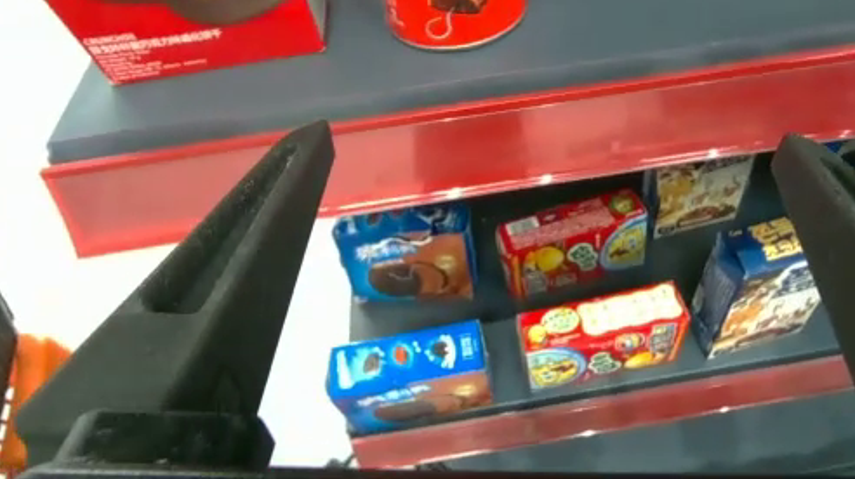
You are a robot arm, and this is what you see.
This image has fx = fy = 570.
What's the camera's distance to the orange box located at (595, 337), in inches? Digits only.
19.8
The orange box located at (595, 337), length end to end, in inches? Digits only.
6.1
